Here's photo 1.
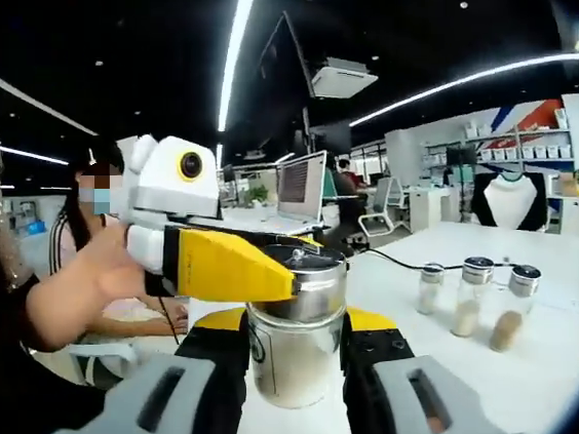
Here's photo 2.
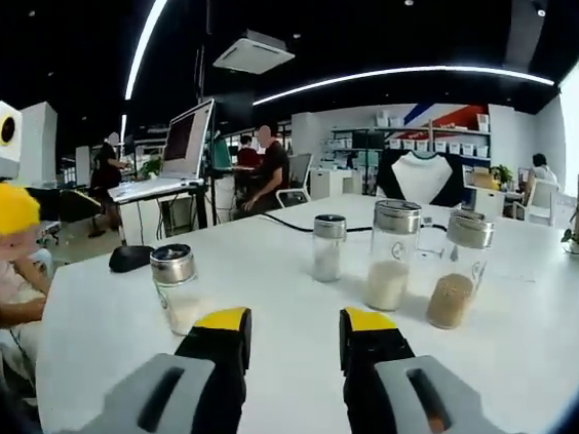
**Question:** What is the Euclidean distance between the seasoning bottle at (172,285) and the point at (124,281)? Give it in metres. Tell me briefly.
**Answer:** Close to 0.20m.

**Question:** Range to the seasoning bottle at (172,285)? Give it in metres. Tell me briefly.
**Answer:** 0.17m from the camera.

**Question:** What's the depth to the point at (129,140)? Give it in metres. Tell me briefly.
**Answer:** Close to 3.18m.

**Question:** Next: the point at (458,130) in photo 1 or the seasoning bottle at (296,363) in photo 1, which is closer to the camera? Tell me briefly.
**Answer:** The seasoning bottle at (296,363) in photo 1 is nearer.

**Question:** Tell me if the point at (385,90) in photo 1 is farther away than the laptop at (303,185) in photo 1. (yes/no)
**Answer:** yes

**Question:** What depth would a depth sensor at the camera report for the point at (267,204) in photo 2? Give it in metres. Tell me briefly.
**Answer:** It's 2.09m away.

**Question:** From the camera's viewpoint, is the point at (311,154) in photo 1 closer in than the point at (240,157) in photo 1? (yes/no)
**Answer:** yes

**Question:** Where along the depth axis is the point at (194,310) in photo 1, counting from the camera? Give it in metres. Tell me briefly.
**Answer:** It's about 0.45m away.

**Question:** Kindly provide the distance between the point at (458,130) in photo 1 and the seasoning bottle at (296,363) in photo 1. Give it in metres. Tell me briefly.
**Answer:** Looks like 5.89m.

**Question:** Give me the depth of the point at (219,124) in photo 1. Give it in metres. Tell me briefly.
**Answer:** Somewhere near 4.73m.

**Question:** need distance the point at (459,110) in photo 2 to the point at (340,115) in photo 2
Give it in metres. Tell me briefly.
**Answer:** It comes to 3.23m.

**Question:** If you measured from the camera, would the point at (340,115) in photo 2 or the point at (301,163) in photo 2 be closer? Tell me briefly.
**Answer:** Looks like the point at (301,163) in photo 2.

